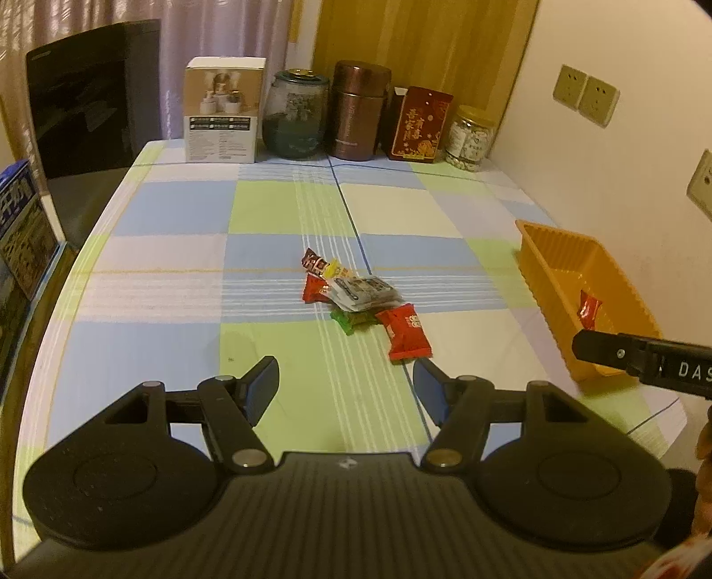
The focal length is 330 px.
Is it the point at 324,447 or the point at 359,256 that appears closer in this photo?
the point at 324,447

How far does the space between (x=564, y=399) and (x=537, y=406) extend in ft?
0.03

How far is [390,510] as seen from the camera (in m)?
0.05

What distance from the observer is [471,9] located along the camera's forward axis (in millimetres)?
520

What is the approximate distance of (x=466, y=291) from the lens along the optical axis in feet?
1.38

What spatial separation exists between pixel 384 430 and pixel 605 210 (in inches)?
23.11

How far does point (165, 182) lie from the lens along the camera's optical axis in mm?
487

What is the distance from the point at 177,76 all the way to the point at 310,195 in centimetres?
116.3

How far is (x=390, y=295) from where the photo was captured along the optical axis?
1.185 ft

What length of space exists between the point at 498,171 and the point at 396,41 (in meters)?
0.42

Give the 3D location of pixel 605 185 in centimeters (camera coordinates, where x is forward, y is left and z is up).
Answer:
(48.6, -50.6, 18.9)

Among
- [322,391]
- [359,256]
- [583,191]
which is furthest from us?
[583,191]

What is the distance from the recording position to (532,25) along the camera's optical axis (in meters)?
0.55

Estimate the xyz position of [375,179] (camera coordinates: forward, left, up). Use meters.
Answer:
(0.605, -0.054, 0.192)

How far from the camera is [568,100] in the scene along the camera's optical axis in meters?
0.52

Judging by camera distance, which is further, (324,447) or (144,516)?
(324,447)

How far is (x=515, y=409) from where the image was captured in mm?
85

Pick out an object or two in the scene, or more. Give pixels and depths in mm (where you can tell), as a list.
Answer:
- white box (223,116): 497 mm
- glass jar (294,114)
- brown canister (357,116): 589 mm
- red packet (407,332): 329 mm
- small jar (469,137): 668 mm
- red box (417,123): 625 mm
